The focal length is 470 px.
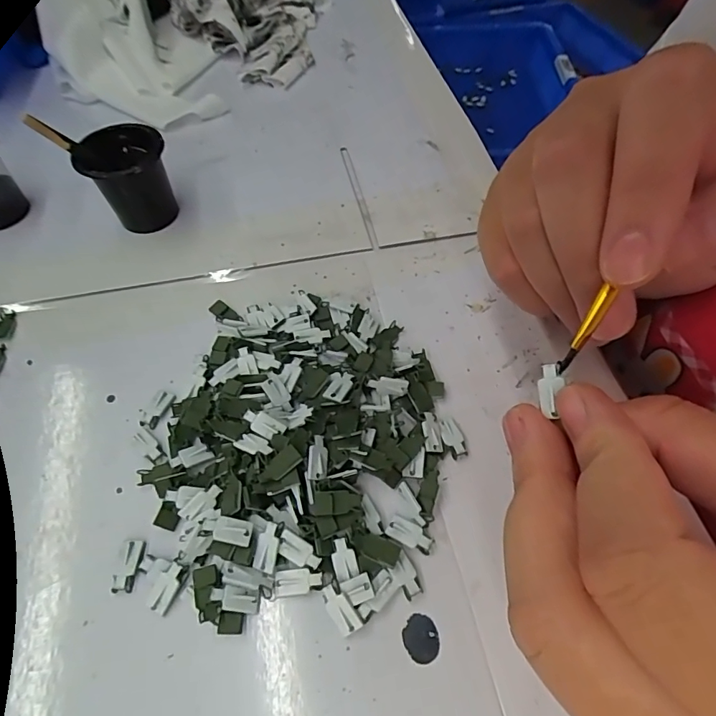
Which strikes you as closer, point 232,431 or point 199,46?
point 232,431

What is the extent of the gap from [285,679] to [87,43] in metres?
0.359

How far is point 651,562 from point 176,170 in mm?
254

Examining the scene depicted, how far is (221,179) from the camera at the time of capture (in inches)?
9.76

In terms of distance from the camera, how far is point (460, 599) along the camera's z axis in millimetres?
136

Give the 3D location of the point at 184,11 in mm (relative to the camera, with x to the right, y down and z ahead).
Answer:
(-120, -238, 322)

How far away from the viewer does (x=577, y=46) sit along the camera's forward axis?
1.119 metres

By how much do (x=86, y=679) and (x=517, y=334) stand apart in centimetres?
18.0

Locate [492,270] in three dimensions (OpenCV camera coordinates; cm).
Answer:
(4.4, -2.9, 15.4)

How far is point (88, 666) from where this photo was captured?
12.9 cm

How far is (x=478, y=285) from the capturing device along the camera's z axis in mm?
203

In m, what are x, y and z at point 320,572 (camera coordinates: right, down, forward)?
(-0.011, 0.063, 0.139)

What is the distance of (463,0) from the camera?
1054 millimetres

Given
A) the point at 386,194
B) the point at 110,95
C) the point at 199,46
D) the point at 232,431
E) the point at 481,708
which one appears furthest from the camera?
the point at 199,46

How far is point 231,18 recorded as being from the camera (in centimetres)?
30.4

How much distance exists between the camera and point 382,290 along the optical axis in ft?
0.667

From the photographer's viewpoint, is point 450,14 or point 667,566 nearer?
point 667,566

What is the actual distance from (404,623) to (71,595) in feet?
0.324

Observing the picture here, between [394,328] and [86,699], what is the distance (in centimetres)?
15.1

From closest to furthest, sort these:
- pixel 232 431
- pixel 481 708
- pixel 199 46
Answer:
pixel 481 708, pixel 232 431, pixel 199 46

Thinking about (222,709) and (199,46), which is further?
(199,46)

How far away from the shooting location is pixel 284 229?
22.1cm

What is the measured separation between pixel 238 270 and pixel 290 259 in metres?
0.024
